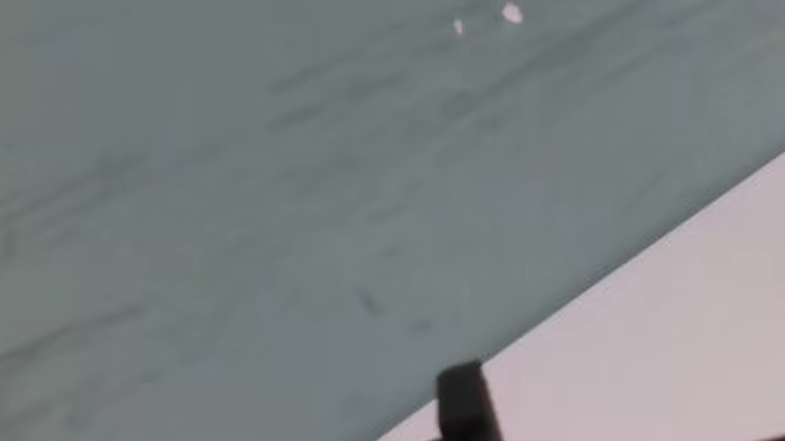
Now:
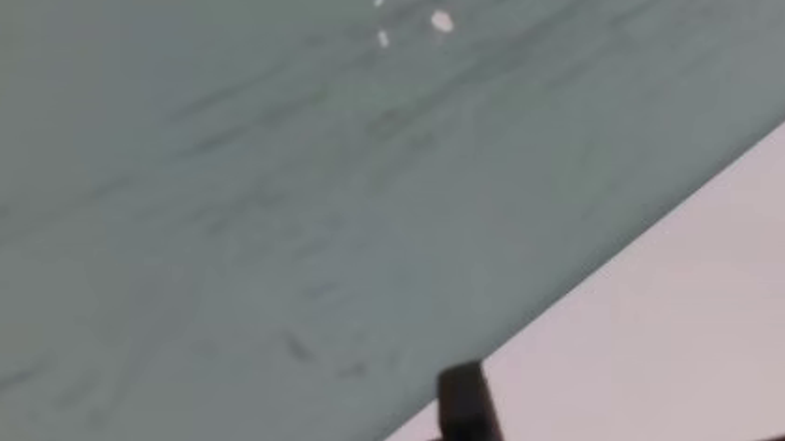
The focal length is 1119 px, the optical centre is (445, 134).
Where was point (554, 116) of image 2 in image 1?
[610, 106]
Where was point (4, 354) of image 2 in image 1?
[119, 291]
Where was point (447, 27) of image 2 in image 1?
[517, 18]
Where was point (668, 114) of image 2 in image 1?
[718, 109]
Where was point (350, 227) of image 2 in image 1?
[421, 197]
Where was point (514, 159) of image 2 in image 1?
[572, 144]
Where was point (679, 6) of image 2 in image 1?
[732, 8]
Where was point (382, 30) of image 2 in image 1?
[457, 19]
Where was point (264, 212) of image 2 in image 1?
[345, 179]
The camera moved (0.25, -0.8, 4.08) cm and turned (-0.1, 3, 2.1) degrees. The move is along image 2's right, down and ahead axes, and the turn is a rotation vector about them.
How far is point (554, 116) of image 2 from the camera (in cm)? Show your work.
Same point in image 1: (610, 106)
Lens distortion: small
Without the rotation = (610, 106) rotated by (0.1, -3, -2.1) degrees = (549, 99)
Disparity in y = 99 - 116 = -17 px
Pixels from centre = 99 - 134 = -35 px
Depth = (focal length * move down - pixels from centre * move ahead) / disparity = (1119 * (-0.8) - (-35) * 4.08) / (-17) = (-895.2 - (-142.8)) / (-17) = -752.4 / (-17) = 44.3 cm
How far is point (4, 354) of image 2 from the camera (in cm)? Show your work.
Same point in image 1: (119, 291)
Lens distortion: small
Without the rotation = (119, 291) rotated by (0.1, -3, -2.1) degrees = (61, 305)
Disparity in x = 61 - 4 = 57 px
Pixels from centre = 61 - 445 = -384 px
Depth = (focal length * move right - pixels from centre * move ahead) / disparity = (1119 * 0.25 - (-384) * 4.08) / 57 = (279.75 - (-1566.72)) / 57 = 1846.47 / 57 = 32.4 cm
